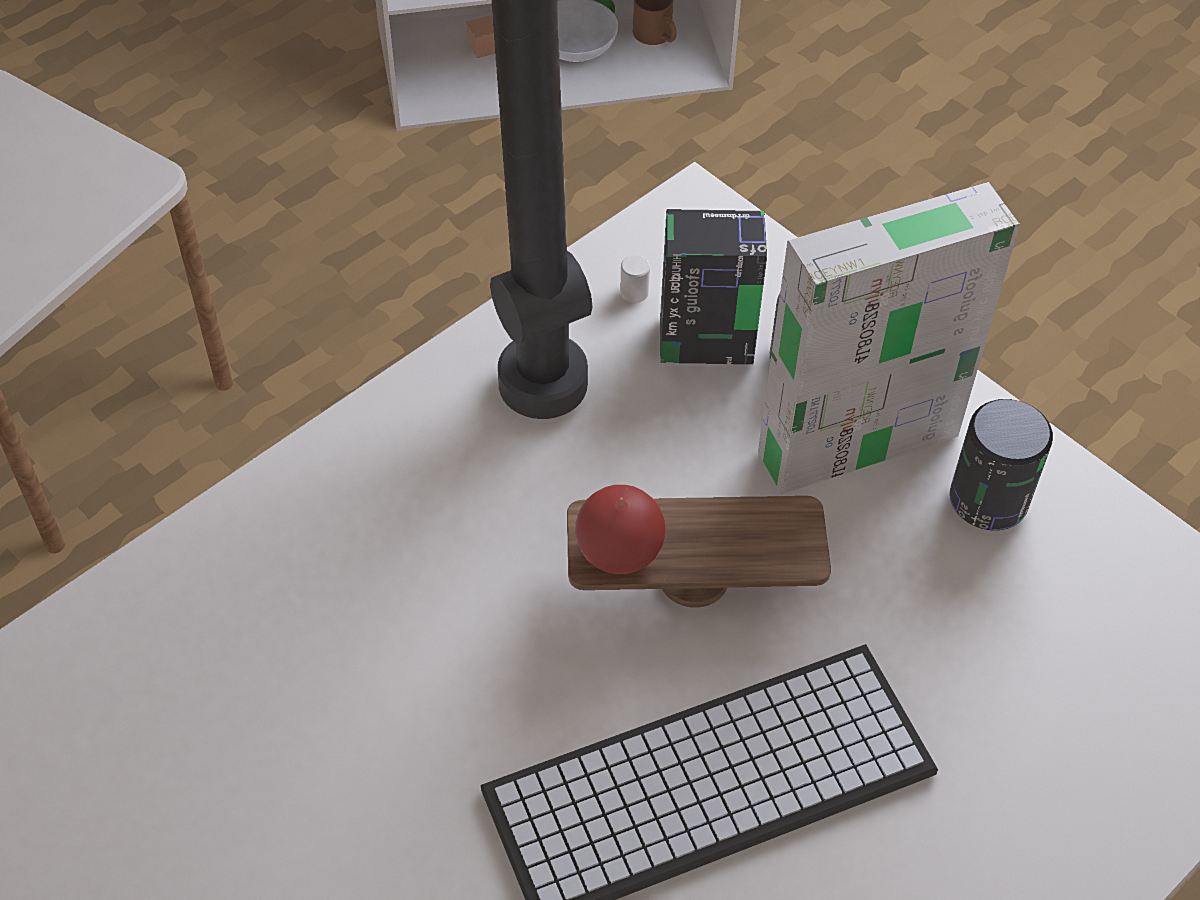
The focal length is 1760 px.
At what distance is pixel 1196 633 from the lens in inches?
61.42

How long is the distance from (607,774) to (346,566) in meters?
0.32

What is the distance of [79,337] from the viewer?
2894mm

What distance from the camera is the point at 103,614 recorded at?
1559mm

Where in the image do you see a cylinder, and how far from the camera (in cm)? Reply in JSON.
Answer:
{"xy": [634, 279], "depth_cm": 175.5}

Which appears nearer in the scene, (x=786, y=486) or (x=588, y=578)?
(x=588, y=578)

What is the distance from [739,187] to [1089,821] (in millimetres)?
1843

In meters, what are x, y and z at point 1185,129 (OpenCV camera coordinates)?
(1.072, -0.587, 3.219)

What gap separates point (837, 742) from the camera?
1.47 metres

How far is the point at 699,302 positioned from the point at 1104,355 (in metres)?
1.44

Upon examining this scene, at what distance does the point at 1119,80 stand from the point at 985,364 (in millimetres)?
771

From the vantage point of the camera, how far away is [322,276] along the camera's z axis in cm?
298.0

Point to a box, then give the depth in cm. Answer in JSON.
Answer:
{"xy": [712, 285], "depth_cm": 164.5}

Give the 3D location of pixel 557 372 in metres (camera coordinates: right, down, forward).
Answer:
(-0.040, -0.074, 1.670)

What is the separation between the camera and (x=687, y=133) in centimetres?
319.8

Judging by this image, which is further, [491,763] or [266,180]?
[266,180]

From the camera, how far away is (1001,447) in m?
1.54

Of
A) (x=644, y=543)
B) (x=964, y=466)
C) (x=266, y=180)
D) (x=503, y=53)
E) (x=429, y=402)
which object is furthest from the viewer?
(x=266, y=180)

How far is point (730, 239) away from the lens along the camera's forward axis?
1.62 meters
